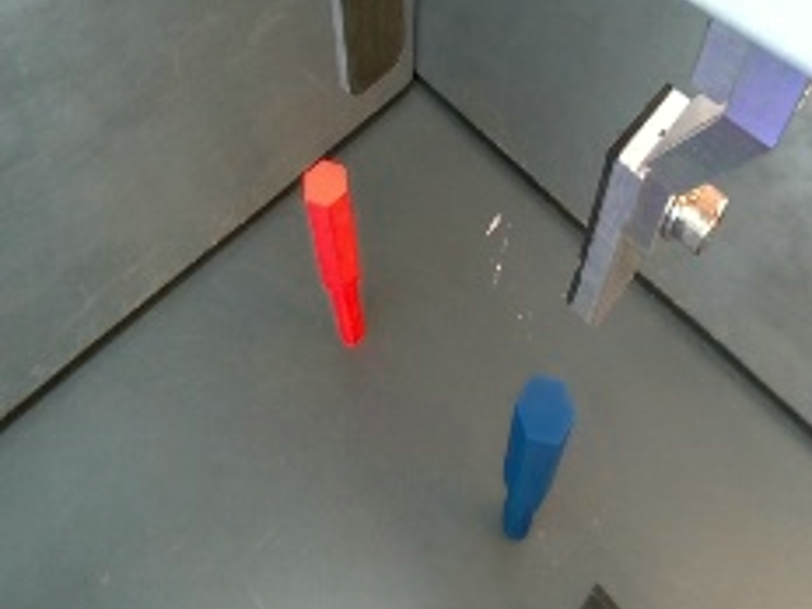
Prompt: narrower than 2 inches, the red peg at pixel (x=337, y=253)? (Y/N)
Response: Y

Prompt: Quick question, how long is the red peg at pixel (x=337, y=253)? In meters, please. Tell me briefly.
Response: The longest visible dimension of the red peg at pixel (x=337, y=253) is 0.100 meters.

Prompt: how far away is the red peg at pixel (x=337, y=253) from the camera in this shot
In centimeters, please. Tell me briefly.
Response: Looking through the camera, the red peg at pixel (x=337, y=253) is about 27.4 centimeters away.

